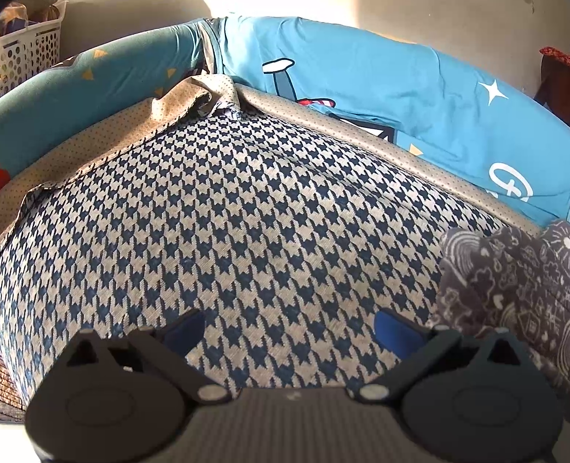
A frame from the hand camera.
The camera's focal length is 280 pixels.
From the viewpoint of this photo, the houndstooth bed cover located at 232,223 is 26.4 centimetres away.
In terms of distance to the camera, between the surface at 317,233 and the surface at 276,370 the larger belongs to the surface at 317,233.
Straight-line distance, the surface at 382,319 to the houndstooth bed cover located at 232,223: 18.3 centimetres.
The direct distance between the surface at 210,339 and the surface at 135,298 works out to 7.4 centimetres.
Comparing the surface at 144,108 and the surface at 382,319, the smaller distance from the camera belongs to the surface at 382,319.
